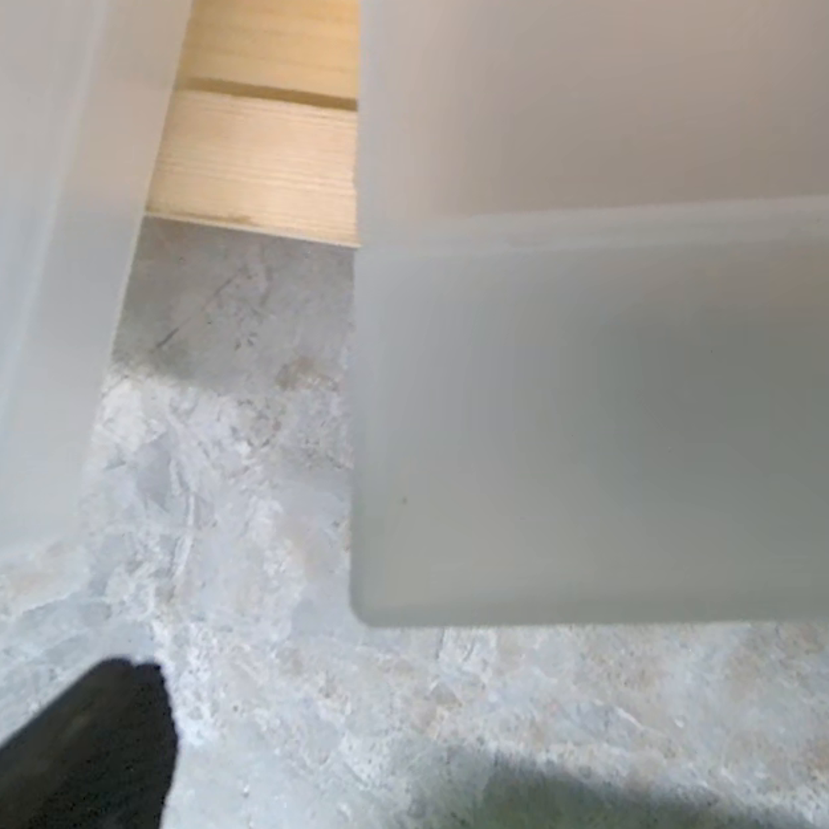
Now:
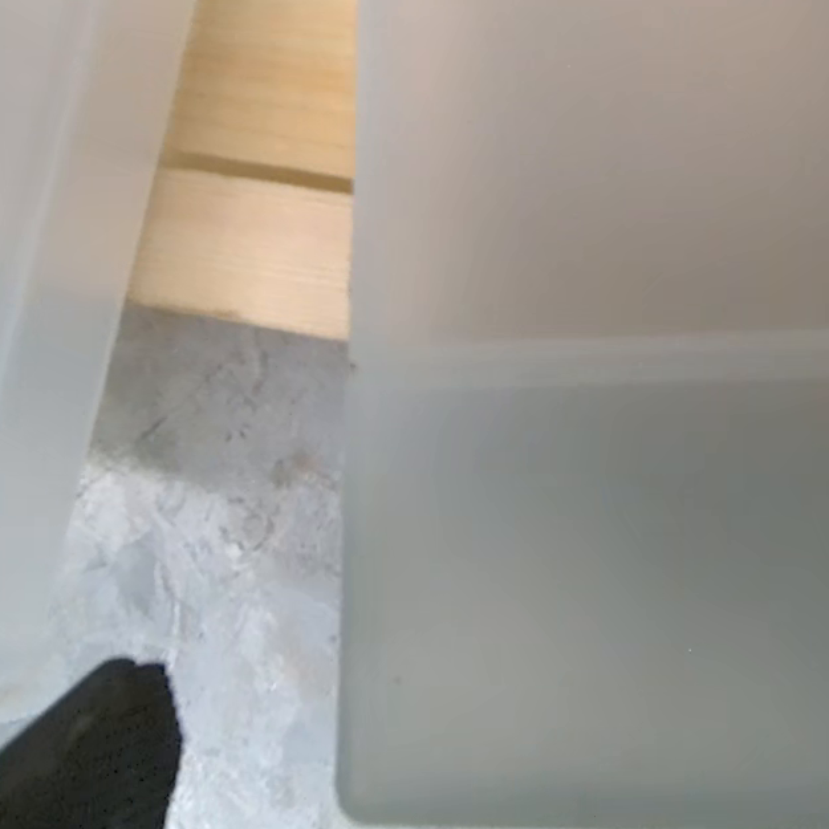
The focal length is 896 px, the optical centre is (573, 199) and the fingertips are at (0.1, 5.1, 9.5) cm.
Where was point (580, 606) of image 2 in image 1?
[560, 436]
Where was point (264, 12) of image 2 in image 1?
out of view
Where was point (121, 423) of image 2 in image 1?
[137, 336]
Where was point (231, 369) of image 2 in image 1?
[238, 283]
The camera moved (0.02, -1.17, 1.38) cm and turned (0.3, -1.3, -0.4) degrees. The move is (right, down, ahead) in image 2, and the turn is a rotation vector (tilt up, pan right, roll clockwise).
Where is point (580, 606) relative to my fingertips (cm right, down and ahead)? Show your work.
Same point in image 1: (560, 436)
Lens distortion: small
Without the rotation = (560, 436) rotated by (-0.3, 1.3, 0.4) degrees = (579, 441)
Shift in y = 441 - 606 = -165 px
Pixels from centre = 441 - 199 = 242 px
Depth = (focal length * move down - pixels from centre * move ahead) / shift = (896 * (-1.17) - 242 * 1.38) / (-165) = (-1048.32 - 333.96) / (-165) = -1382.28 / (-165) = 8.4 cm
Right of the camera: about 0.1 cm
Down from the camera: about 3.5 cm
From the fingertips = (right, down, depth) - fingertips = (0.1, 3.5, 8.4) - (0.1, 5.1, 9.5) = (0.0, -1.6, -1.1) cm
Between the fingers? no
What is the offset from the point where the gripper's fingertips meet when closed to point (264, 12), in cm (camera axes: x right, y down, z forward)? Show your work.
Same point in image 1: out of view, so can't triangulate
Depth: about 13.3 cm
Right of the camera: about -4.6 cm
Down from the camera: about -2.6 cm
From the fingertips = (right, down, depth) - fingertips = (-4.6, -2.6, 13.3) - (0.1, 5.1, 9.5) = (-4.7, -7.7, 3.8) cm
Between the fingers? no
